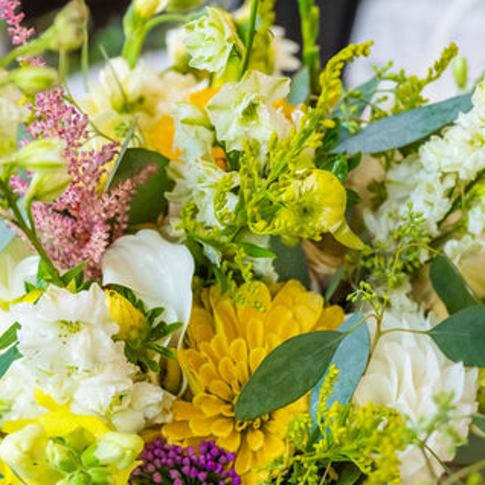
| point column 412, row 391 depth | 555 millimeters |
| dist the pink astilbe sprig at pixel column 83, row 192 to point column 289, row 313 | 94 millimeters |
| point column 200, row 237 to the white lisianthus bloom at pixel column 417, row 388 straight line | 104 millimeters |
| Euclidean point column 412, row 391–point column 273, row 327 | 62 millimeters |
